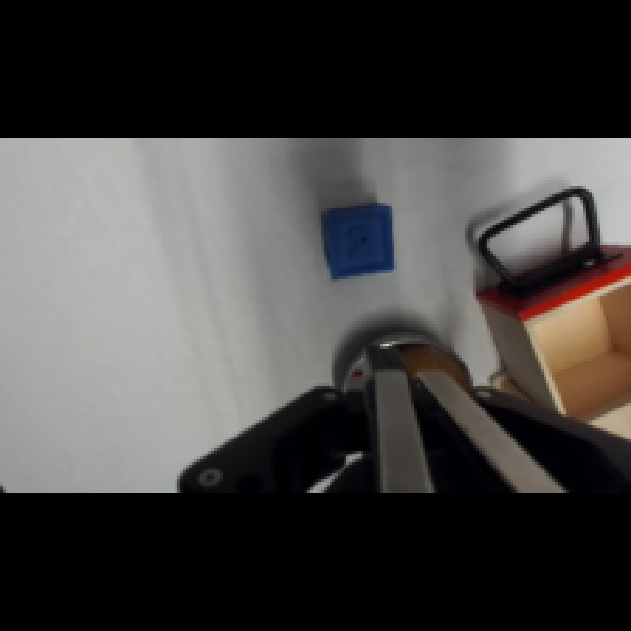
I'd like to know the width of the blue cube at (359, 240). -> 57 mm
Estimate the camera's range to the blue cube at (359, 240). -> 286 mm
